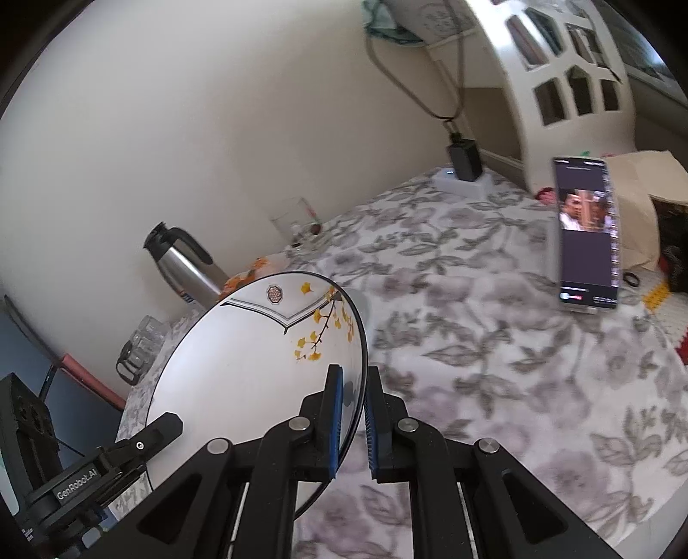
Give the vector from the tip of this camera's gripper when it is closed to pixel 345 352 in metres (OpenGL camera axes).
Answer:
(-0.003, 0.010, -0.010)

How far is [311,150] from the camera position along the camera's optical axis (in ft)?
1.730

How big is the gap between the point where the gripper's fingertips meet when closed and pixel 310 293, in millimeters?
69

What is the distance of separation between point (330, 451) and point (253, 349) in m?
0.132

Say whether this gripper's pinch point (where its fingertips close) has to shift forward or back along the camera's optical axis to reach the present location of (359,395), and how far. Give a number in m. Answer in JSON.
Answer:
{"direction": "back", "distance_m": 0.021}

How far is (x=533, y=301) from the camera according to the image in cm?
23.3

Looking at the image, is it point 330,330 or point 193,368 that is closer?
point 330,330

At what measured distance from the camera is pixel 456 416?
21.0cm

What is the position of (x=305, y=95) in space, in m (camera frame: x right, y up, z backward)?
(-0.095, 0.454, -0.439)

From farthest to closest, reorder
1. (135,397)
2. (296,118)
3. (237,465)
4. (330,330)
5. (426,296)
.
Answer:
(135,397) → (296,118) → (426,296) → (330,330) → (237,465)

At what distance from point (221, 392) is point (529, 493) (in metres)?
0.192

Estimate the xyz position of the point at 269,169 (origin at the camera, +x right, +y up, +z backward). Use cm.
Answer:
(-18.6, 31.5, -54.7)

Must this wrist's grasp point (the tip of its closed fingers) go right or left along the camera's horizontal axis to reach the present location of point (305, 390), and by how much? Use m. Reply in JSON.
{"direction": "left", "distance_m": 0.026}

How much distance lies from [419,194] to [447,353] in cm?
35.7

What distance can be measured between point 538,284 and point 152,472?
0.393m

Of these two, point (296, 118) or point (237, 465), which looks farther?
point (296, 118)

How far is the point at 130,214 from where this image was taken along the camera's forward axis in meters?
0.551

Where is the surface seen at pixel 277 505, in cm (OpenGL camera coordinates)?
(-1.6, -4.6, -4.5)

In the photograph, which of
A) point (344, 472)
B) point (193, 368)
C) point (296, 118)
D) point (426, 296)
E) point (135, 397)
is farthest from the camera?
point (135, 397)

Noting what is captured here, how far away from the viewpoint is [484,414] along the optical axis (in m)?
0.197

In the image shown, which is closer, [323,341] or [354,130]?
[323,341]

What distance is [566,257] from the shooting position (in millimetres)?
194

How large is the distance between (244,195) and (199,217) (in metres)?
0.146

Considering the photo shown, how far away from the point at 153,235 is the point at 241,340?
1.611 feet

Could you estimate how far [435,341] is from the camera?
0.892 ft

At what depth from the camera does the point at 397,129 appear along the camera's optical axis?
501 millimetres

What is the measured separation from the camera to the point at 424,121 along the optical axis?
48.8 centimetres
